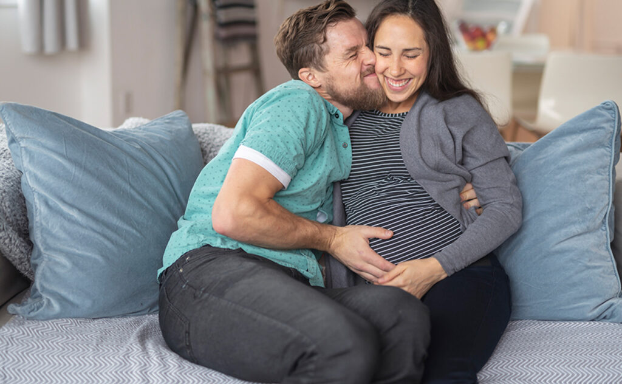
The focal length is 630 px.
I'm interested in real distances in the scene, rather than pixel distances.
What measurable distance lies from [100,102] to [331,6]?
2.36 m

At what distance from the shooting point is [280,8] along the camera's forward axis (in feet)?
17.0

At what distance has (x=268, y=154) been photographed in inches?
48.5

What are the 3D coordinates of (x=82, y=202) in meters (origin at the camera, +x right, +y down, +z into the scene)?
(-0.49, 0.02, 1.35)

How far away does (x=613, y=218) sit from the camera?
149 centimetres

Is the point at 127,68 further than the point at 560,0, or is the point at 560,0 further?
the point at 560,0

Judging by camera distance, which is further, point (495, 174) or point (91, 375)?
point (495, 174)

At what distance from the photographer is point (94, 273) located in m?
1.33

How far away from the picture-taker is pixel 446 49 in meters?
1.51

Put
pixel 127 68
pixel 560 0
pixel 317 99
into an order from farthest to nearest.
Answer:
pixel 560 0 > pixel 127 68 > pixel 317 99

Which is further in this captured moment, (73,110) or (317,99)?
(73,110)

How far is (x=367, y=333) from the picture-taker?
1033mm

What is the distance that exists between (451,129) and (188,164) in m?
0.66

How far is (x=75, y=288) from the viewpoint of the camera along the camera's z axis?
1.32 metres

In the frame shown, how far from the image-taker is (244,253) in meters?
1.29

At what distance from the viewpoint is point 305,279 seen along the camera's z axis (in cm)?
138

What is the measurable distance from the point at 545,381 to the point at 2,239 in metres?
1.12

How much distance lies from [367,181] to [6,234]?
81cm

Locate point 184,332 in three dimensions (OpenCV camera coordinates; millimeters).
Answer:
(-233, 258, 1156)

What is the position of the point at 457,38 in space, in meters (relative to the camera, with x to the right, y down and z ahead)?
(1.04, -1.09, 4.47)

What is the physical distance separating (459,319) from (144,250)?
27.4 inches

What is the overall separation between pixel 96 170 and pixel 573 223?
108cm

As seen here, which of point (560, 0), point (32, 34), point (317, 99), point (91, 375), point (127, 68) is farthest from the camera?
point (560, 0)
